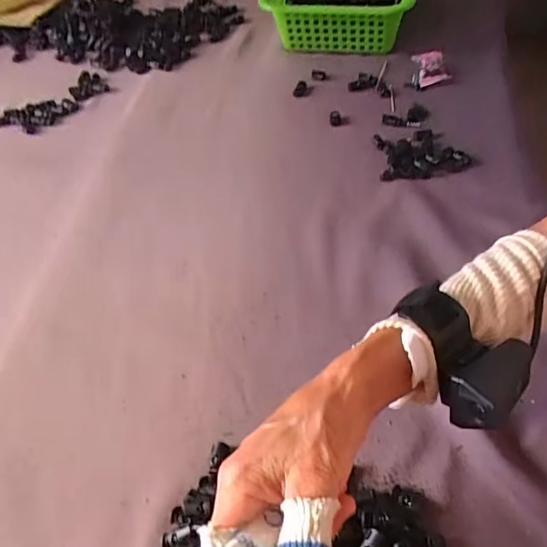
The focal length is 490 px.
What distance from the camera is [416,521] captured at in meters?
0.33

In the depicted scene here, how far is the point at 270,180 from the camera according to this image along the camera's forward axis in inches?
25.38

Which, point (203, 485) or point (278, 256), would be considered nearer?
point (203, 485)

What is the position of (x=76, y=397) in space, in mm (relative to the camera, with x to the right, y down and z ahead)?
(-172, 110, 444)

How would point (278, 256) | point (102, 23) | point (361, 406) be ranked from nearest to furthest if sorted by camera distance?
point (361, 406), point (278, 256), point (102, 23)

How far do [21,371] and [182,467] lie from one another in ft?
0.62

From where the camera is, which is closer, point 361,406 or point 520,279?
point 361,406

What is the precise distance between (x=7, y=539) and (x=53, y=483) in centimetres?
4.5

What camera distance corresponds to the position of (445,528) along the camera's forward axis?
1.068 ft

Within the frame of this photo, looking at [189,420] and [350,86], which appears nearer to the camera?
[189,420]

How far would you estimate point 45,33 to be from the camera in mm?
849

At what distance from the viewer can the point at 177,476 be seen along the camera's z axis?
380mm

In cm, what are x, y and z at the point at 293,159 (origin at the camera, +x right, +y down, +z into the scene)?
(2.8, -14.6, 63.4)

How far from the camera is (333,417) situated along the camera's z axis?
241mm

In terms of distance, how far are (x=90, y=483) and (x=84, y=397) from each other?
0.08 metres

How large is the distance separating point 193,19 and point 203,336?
606mm

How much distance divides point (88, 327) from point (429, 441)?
1.095 feet

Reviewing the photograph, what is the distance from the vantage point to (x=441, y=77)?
677mm

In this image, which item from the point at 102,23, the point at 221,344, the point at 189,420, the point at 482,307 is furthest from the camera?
the point at 102,23

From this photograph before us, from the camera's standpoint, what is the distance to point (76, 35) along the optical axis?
0.84m

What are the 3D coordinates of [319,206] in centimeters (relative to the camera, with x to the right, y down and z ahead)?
(5.8, -8.0, 58.8)

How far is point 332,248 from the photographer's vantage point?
0.51 m

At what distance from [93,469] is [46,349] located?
0.14 meters
